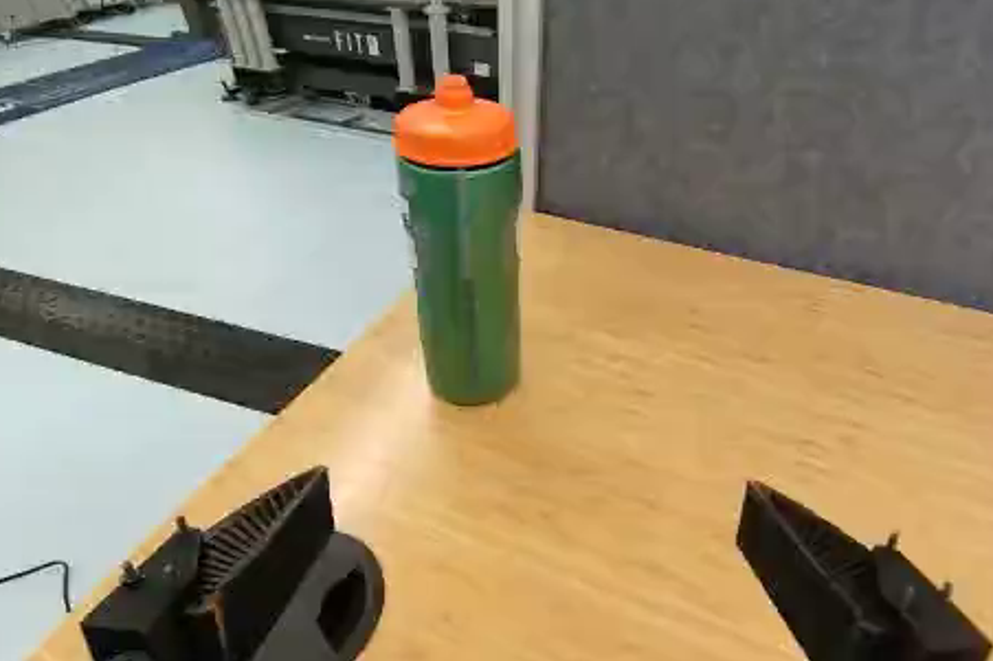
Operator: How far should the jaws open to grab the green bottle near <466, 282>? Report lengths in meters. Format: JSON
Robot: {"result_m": 0.06}
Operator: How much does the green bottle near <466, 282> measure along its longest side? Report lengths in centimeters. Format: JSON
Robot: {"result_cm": 22}
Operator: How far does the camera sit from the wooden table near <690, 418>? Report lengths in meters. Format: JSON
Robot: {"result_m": 0.41}
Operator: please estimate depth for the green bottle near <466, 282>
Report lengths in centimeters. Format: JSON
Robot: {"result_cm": 33}
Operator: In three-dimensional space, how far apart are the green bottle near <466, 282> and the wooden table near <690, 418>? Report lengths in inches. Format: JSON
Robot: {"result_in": 8}
